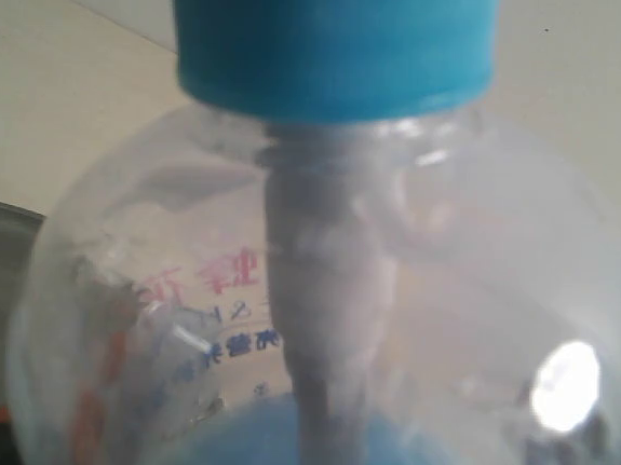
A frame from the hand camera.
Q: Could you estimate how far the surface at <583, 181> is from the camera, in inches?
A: 18.7 inches.
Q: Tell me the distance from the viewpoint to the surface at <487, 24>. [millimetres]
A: 436 millimetres.
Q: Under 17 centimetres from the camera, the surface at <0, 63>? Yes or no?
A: No.
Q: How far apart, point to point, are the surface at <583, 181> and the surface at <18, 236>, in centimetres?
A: 44.2 centimetres.
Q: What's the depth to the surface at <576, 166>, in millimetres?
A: 469 millimetres.
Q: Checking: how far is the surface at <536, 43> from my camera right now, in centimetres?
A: 42.9 centimetres.
